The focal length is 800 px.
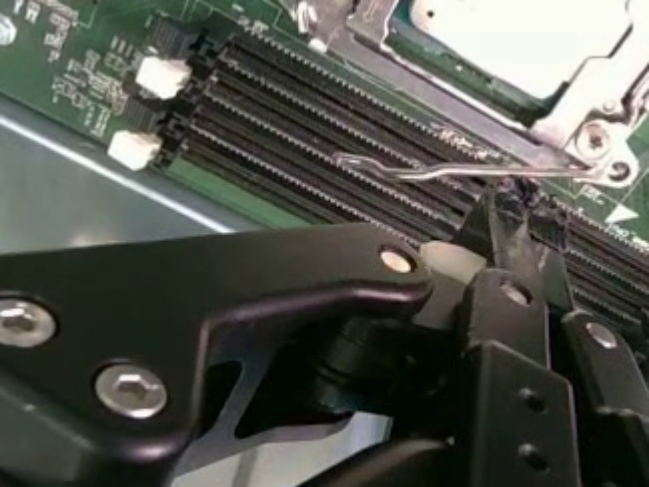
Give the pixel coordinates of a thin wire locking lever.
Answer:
[411, 173]

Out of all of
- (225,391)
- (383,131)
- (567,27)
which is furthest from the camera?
(383,131)

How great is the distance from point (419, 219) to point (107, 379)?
5.52 inches

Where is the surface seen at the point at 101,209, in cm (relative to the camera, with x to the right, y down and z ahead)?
(-5.6, -0.8, 21.2)

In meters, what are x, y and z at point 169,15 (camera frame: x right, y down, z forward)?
(-0.032, -0.048, 0.178)

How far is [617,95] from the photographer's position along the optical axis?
0.177 m

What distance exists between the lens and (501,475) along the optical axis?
76 mm

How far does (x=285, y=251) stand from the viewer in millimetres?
107

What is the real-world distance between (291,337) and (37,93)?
0.132 metres

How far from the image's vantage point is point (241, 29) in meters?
0.191

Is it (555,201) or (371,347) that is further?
(555,201)

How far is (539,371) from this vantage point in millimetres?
97

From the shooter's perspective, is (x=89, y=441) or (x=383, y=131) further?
(x=383, y=131)

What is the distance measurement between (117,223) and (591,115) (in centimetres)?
12.2

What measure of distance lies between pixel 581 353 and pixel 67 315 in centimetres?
7.1

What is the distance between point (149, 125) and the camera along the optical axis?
0.188 m

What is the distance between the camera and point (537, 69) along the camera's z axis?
17.6 centimetres

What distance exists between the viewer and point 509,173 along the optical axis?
0.195 m
